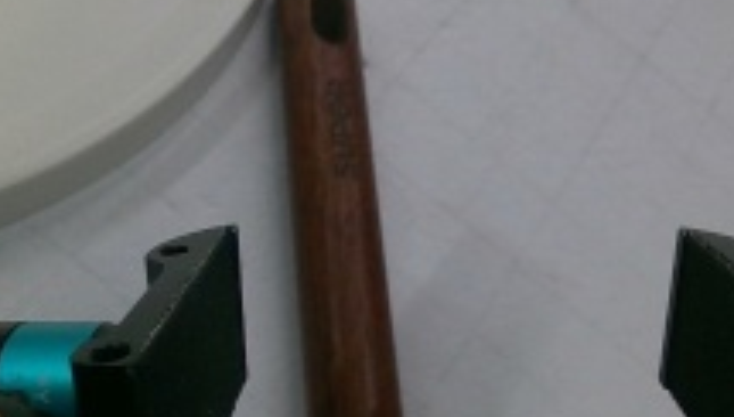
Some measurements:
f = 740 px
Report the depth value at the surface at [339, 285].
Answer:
Estimated at 135 mm.
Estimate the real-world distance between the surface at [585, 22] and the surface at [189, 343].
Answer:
About 159 mm, straight-line.
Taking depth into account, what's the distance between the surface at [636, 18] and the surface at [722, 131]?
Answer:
Just about 40 mm.
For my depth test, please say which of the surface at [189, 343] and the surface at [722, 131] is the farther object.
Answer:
the surface at [722, 131]
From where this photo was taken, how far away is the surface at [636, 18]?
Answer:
211 mm, roughly.
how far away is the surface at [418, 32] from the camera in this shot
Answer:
The depth is 186 mm.
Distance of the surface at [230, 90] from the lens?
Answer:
I'd estimate 164 mm.
